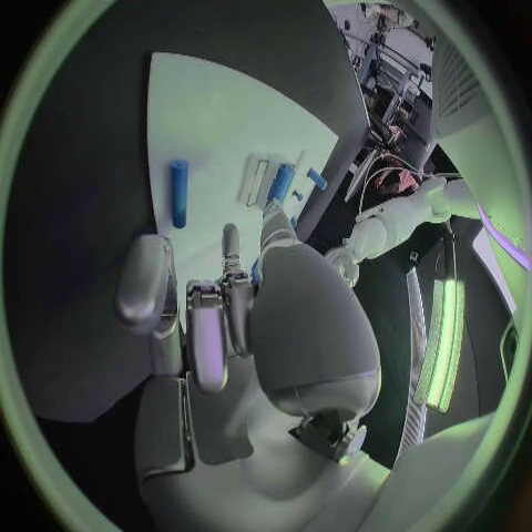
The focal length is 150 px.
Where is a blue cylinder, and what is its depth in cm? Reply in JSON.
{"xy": [180, 169], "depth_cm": 9.4}
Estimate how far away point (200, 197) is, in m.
0.144
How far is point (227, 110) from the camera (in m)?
0.103
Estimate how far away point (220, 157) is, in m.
0.131
